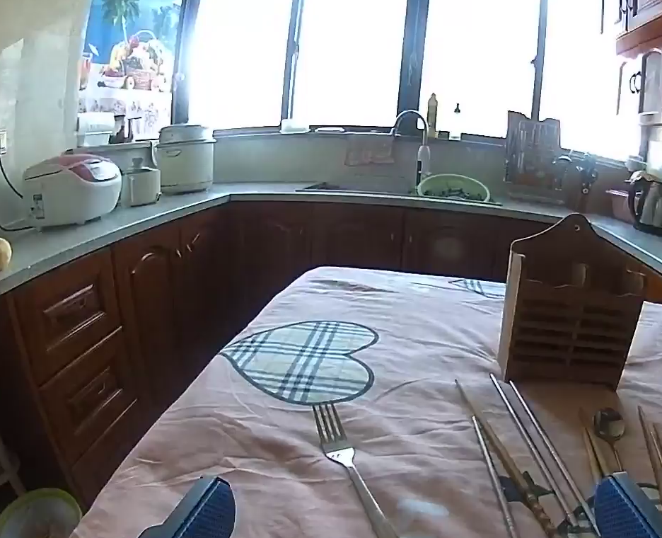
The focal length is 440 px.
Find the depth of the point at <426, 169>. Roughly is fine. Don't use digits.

two hundred fourteen centimetres

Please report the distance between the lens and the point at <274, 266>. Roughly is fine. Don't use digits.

one hundred ninety-four centimetres

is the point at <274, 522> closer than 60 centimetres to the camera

yes

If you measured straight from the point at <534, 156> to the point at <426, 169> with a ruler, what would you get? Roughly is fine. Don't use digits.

fifty-five centimetres

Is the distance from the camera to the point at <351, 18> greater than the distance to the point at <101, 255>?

yes

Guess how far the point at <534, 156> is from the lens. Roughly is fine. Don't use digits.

one hundred ninety-eight centimetres

